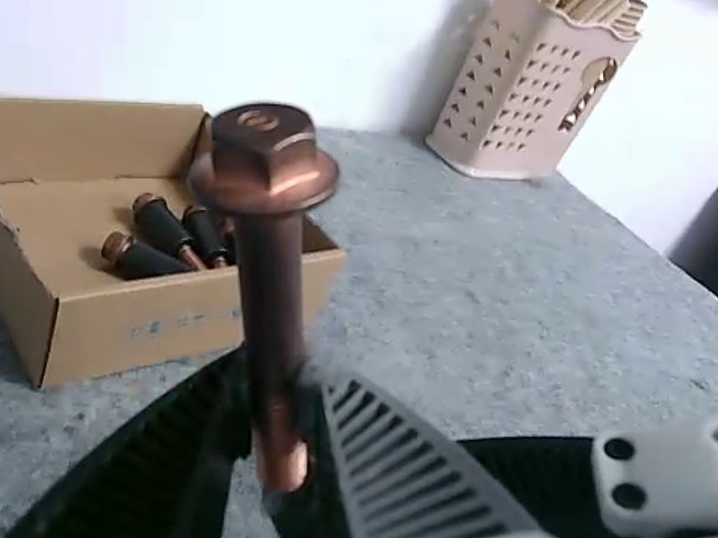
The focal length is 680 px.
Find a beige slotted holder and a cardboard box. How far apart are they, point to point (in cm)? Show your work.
Beige slotted holder: pixel (532, 79), depth: about 59.7 cm
Cardboard box: pixel (40, 177), depth: about 38.7 cm
Difference in the image plane: about 36.9 cm
Depth difference = 59.7 - 38.7 = 21.0 cm
Straight-line distance = sqrt(difference in the image plane^2 + depth difference^2) = sqrt(36.9^2 + 21.0^2) = 42.5 cm
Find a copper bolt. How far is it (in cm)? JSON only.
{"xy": [263, 174], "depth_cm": 9.8}
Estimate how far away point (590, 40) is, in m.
0.594
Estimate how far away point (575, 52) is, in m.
0.596
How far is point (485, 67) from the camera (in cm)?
61.2
